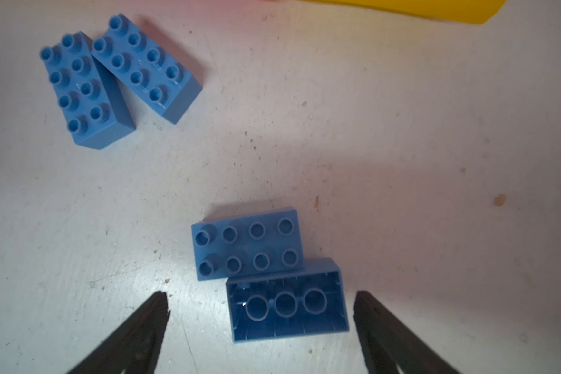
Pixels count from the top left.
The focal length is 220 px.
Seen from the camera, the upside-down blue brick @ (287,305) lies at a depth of 12.3 cm.
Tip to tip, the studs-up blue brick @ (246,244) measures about 6.3 cm.
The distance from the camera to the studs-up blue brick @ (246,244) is 12.7 cm.
